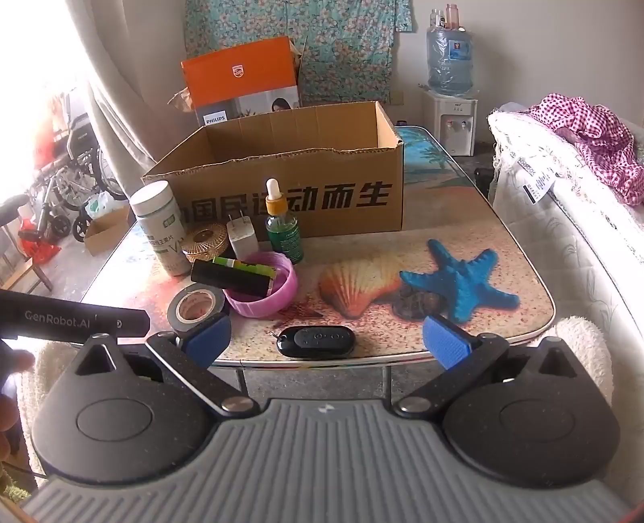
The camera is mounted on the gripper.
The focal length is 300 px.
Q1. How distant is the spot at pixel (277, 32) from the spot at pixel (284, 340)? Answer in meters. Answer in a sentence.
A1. The distance of the spot at pixel (284, 340) from the spot at pixel (277, 32) is about 1.795 metres.

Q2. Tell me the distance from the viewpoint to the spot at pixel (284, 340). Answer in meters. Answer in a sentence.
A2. Judging by eye, the spot at pixel (284, 340) is 0.239 metres from the camera.

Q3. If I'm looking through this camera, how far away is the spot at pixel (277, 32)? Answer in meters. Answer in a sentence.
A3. The spot at pixel (277, 32) has a depth from the camera of 1.427 metres.

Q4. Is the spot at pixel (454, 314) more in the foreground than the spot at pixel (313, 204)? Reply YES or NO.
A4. YES

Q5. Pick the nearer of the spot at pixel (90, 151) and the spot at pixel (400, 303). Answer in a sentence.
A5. Between the spot at pixel (90, 151) and the spot at pixel (400, 303), the one that comes first in depth is the spot at pixel (400, 303).

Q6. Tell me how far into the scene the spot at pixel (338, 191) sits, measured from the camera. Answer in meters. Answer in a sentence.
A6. The spot at pixel (338, 191) appears at a camera distance of 0.321 metres.

